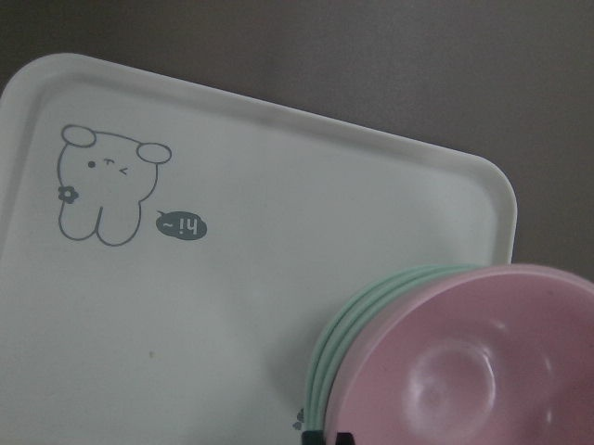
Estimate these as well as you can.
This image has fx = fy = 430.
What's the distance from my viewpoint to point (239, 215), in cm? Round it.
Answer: 25cm
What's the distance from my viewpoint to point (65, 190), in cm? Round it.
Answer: 24cm
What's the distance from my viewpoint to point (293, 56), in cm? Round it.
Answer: 27cm
